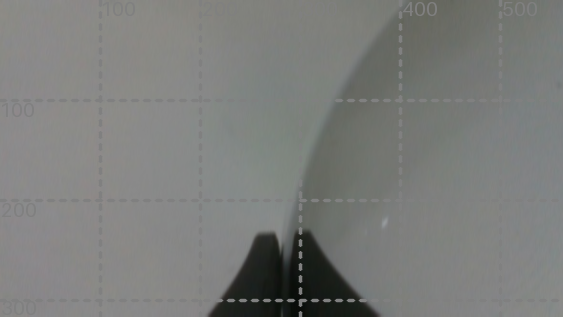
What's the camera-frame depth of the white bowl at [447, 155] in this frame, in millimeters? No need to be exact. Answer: 144
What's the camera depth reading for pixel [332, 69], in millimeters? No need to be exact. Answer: 211
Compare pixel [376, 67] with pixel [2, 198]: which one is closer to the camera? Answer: pixel [376, 67]
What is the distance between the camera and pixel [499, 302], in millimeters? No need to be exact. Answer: 150
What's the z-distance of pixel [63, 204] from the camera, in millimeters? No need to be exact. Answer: 188
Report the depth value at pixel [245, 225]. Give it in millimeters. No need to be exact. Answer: 201
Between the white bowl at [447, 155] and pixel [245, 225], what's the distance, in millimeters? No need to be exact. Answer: 97
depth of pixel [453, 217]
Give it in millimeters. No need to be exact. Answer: 146
